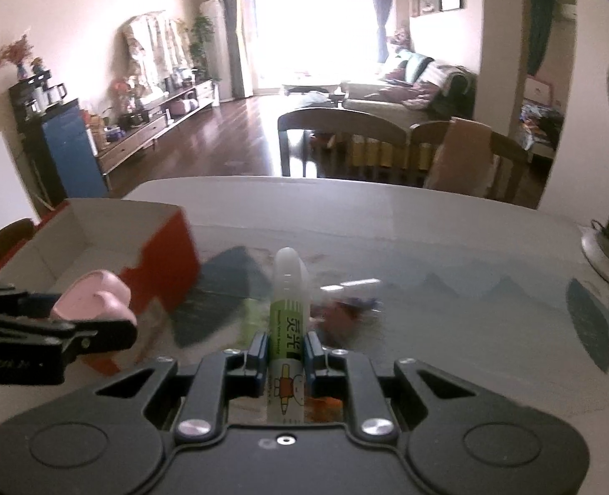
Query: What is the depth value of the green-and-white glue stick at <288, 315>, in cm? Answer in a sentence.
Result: The green-and-white glue stick at <288, 315> has a depth from the camera of 13.8 cm.
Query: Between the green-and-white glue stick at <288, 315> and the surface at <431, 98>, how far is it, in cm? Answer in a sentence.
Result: The real-world distance between the surface at <431, 98> and the green-and-white glue stick at <288, 315> is approximately 194.6 cm.
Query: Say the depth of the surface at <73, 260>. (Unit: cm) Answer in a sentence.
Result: The z-distance from the camera to the surface at <73, 260> is 46.5 cm.
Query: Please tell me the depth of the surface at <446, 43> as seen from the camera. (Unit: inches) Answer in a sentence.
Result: The surface at <446, 43> sits 81.2 in from the camera.
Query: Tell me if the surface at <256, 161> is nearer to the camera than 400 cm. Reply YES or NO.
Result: YES
